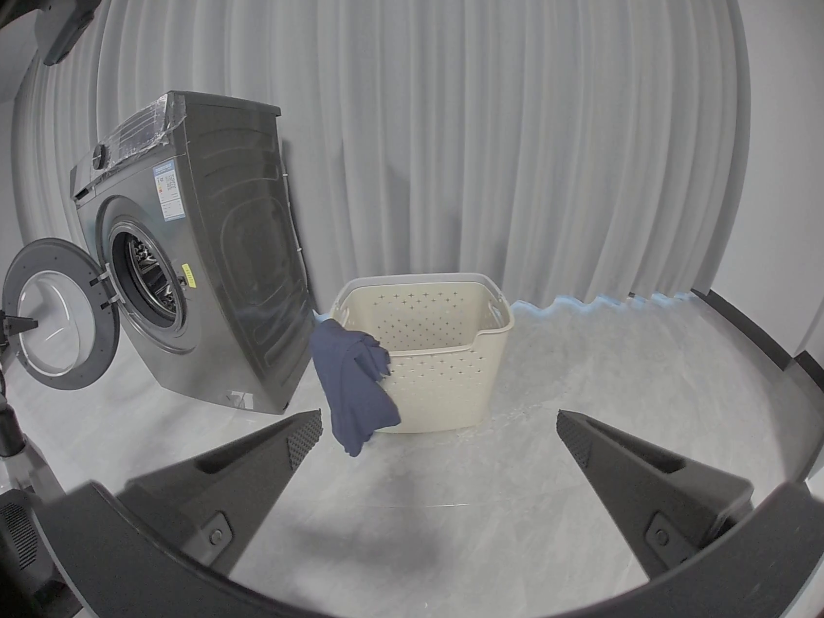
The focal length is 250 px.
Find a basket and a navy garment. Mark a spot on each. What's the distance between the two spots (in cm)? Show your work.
Basket: pixel (443, 326), depth ≈ 74.4 cm
Navy garment: pixel (352, 363), depth ≈ 41.4 cm
Gap across the image ≈ 17.2 cm
Depth gap = 74.4 - 41.4 = 33.0 cm
Total distance = sqrt(gap across the image^2 + depth gap^2) = sqrt(17.2^2 + 33.0^2) = 37.2 cm
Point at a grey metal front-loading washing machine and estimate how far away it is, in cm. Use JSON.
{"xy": [210, 233], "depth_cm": 40.6}
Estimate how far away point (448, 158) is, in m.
0.836
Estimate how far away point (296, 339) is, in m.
0.769
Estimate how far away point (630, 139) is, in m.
0.731
